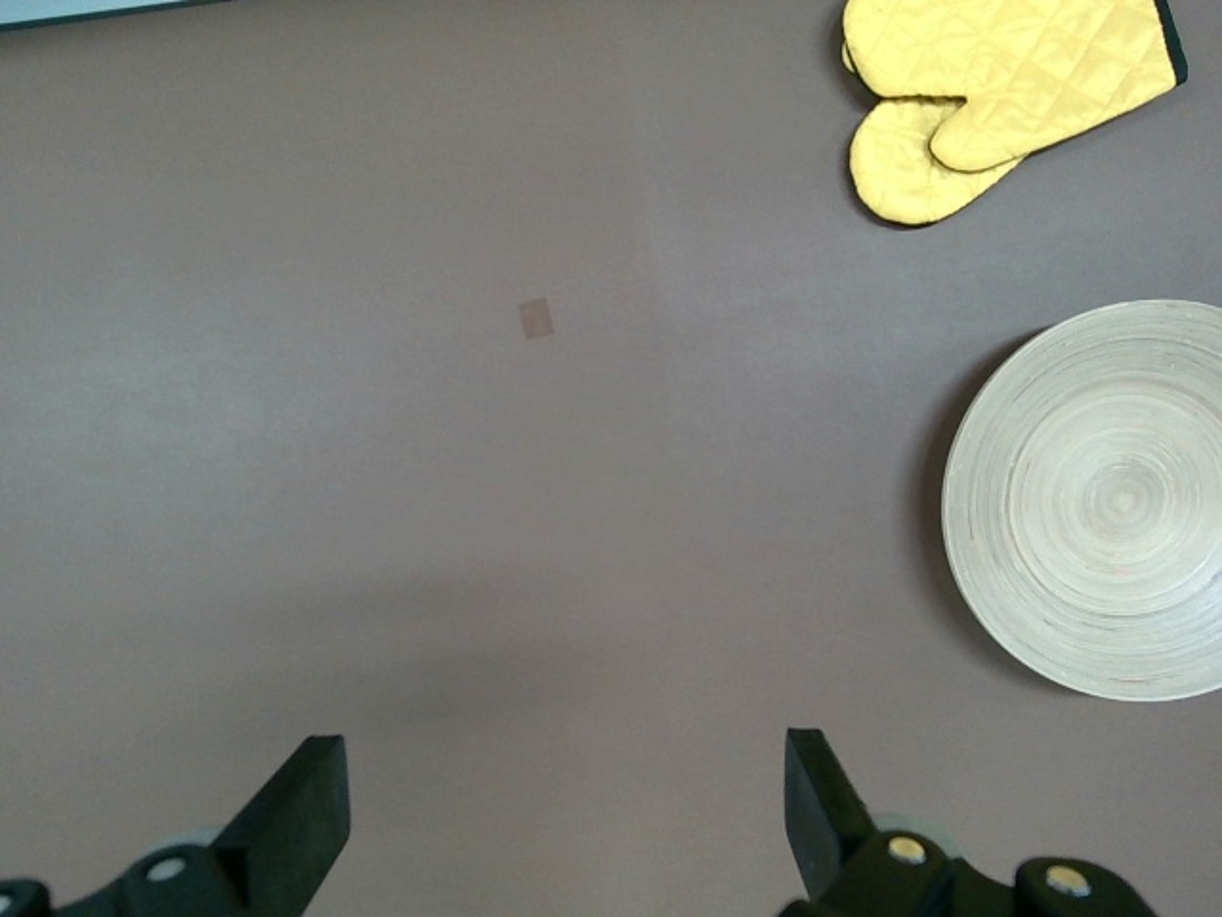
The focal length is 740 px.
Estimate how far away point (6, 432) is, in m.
0.61
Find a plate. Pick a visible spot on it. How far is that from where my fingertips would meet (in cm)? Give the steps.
Where the fingertips would meet: pixel (570, 746), depth ≈ 16.4 cm
Plate: pixel (1083, 467), depth ≈ 56.4 cm
Forward = object depth − fingertip depth = 56.4 − 16.4 = 40.0 cm
Right of the fingertips ≈ 36.9 cm
Down from the fingertips ≈ -6.2 cm
Straight-line distance = √(forward² + right² + down²) = √(40.0² + 36.9² + (-6.2)²) = 54.8 cm
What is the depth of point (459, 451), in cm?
59.7
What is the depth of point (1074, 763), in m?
0.59
